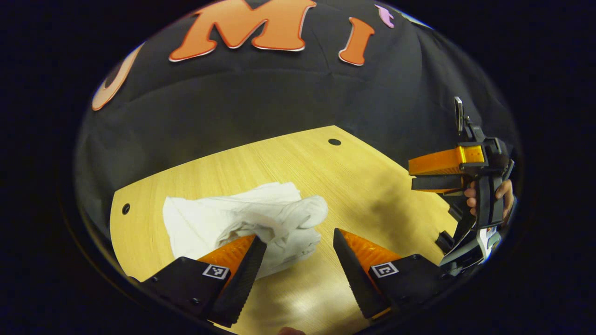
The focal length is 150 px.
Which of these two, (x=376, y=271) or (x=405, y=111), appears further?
(x=405, y=111)

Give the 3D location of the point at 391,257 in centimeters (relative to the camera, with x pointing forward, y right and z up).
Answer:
(7.5, 6.9, -7.3)

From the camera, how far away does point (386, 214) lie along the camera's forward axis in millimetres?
295

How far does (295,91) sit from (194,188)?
0.456m

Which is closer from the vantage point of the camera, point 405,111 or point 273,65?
point 273,65

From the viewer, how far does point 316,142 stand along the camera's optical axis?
0.535m

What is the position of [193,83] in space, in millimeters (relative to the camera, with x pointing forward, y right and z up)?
(249, -263, 247)

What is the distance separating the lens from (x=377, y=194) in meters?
0.349

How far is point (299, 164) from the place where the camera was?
43.0cm

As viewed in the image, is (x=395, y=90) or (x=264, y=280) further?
(x=395, y=90)

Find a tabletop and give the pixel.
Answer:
(125,208)

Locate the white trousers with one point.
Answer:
(242, 218)

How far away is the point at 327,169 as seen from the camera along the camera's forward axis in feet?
1.380

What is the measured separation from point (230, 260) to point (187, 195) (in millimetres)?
321

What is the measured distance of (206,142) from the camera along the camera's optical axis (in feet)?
1.301

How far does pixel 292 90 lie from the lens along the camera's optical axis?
430 mm

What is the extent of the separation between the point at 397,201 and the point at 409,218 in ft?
0.221

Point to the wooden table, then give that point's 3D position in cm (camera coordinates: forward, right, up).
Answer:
[372,186], at (37.3, 20.8, -5.3)

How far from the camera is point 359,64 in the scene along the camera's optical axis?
0.432m

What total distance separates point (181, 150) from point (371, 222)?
1.849 ft
